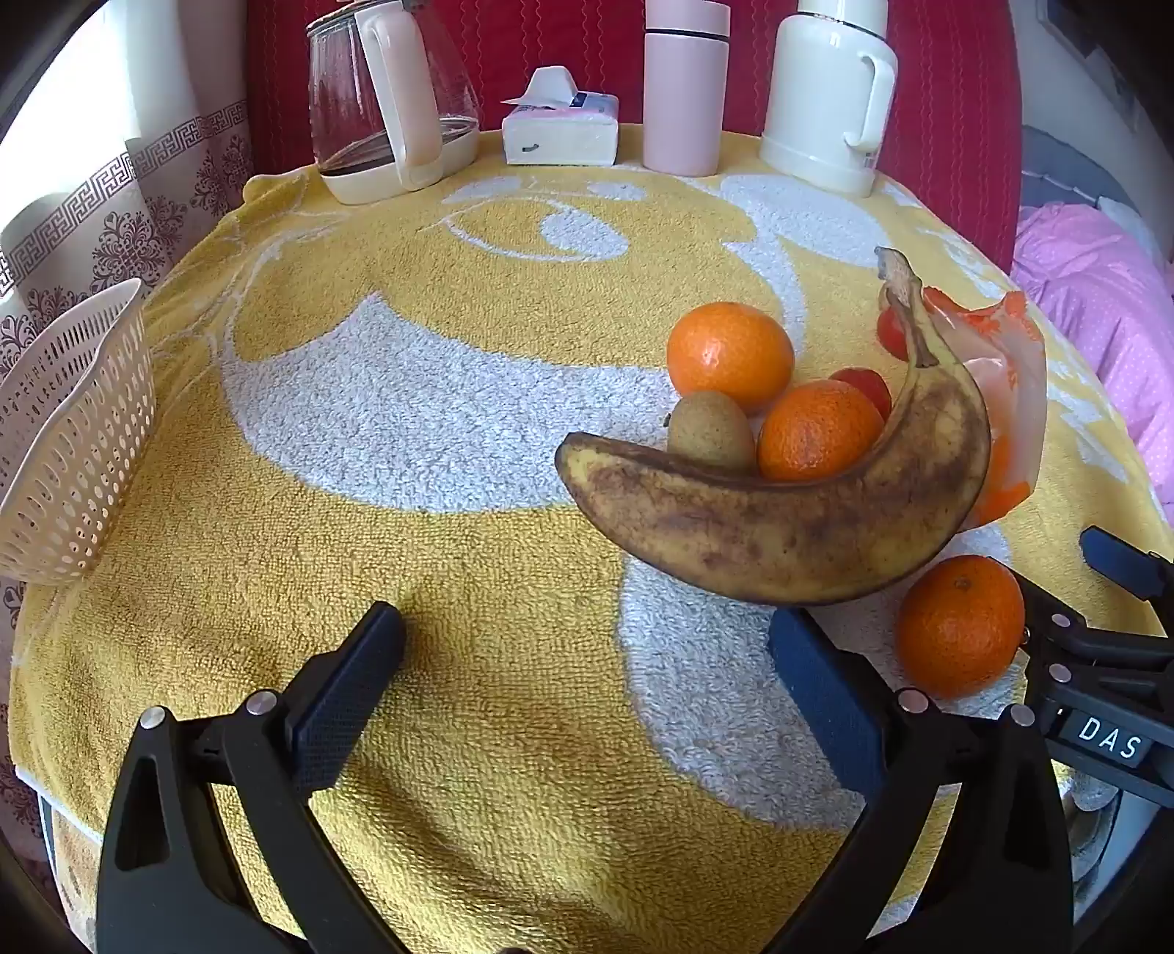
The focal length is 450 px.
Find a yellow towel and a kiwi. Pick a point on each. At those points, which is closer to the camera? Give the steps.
Yellow towel: pixel (585, 763), depth ≈ 8.7 cm
Kiwi: pixel (711, 432), depth ≈ 11.9 cm
Compare the depths: 8.7 < 11.9
Closer to the camera: yellow towel
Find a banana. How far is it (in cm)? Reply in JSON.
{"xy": [837, 538], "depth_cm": 8.3}
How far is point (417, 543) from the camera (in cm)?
12.3
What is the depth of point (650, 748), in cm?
8.9
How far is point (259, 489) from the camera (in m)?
0.134
